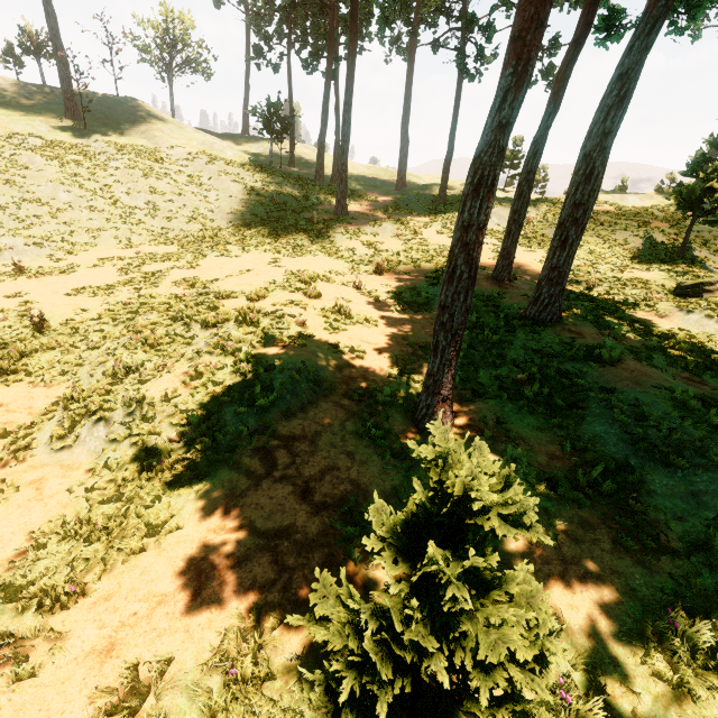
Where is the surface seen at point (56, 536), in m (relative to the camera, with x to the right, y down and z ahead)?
(-4.81, 2.83, 5.71)

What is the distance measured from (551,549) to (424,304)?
408 inches

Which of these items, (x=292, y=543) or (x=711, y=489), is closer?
(x=292, y=543)

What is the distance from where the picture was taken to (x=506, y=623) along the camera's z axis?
2.14 m

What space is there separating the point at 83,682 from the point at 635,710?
5819mm

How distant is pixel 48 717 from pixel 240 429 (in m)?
4.43

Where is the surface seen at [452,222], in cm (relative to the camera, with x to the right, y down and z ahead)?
(649, -945, 2489)

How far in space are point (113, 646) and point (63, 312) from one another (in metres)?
13.0

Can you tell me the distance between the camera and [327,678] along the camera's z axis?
2559 millimetres

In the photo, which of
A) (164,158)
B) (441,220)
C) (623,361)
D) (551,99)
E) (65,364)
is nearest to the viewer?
(623,361)

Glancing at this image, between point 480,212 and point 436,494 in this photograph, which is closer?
point 436,494

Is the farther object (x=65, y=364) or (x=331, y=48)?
(x=331, y=48)

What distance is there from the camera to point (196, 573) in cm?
492

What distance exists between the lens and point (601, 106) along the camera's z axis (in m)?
9.38

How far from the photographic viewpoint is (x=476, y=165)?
560 centimetres

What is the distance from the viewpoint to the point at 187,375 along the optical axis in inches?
354

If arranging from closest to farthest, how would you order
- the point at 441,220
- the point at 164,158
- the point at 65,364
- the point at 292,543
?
the point at 292,543, the point at 65,364, the point at 441,220, the point at 164,158

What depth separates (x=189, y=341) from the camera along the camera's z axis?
10.8 m

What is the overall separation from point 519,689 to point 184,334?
1136cm

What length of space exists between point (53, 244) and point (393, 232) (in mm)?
19806

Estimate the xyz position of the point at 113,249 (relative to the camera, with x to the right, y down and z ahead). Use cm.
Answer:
(-1473, -657, 2158)

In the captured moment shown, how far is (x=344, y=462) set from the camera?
677 centimetres

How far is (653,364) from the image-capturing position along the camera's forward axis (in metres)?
9.63
